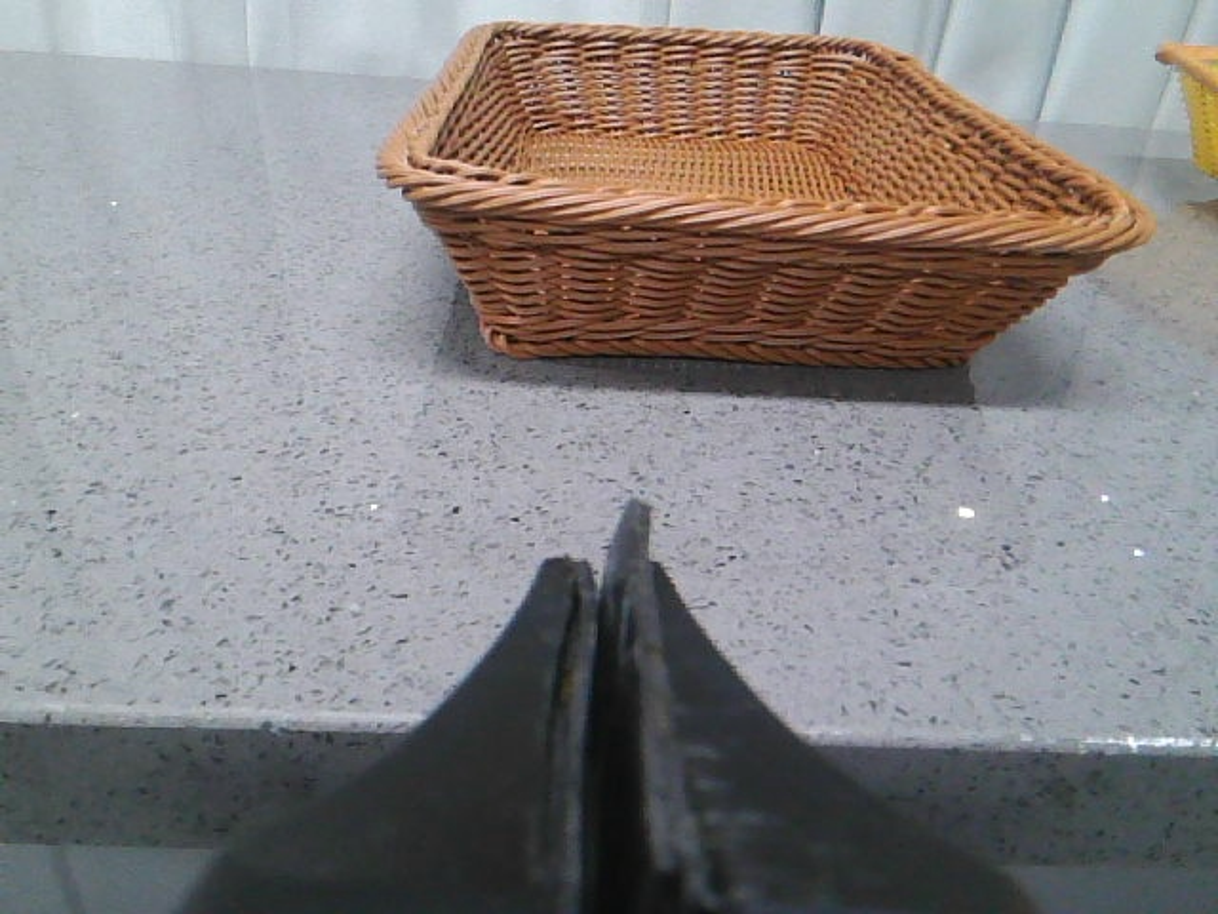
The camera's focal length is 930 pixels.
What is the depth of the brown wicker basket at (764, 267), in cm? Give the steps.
True size ≈ 23.2 cm
Edges: (388, 185), (1145, 207)
Size in pixels = √((1145 - 388)² + (207 - 185)²) = 757 px
Distance = focal length × true size / size in pixels = 930 × 23.2 / 757 = 28.5 cm
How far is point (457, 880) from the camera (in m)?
0.054
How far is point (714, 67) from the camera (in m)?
0.553
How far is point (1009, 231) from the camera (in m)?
0.270
